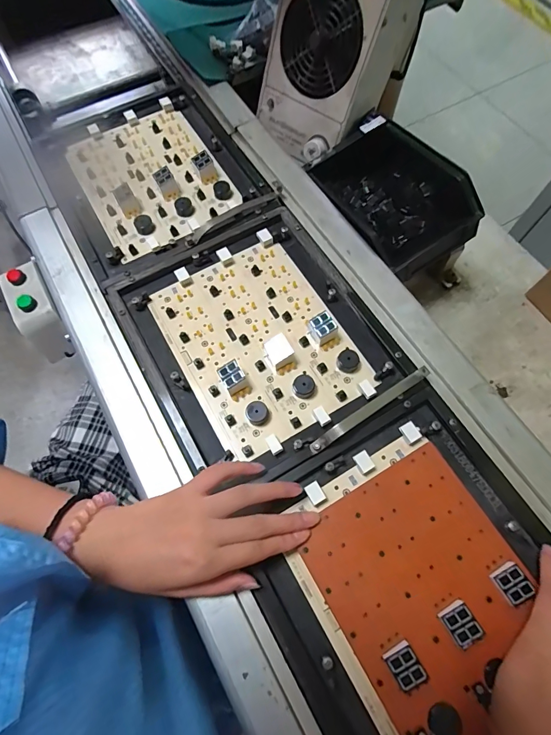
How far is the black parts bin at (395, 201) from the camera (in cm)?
48.2
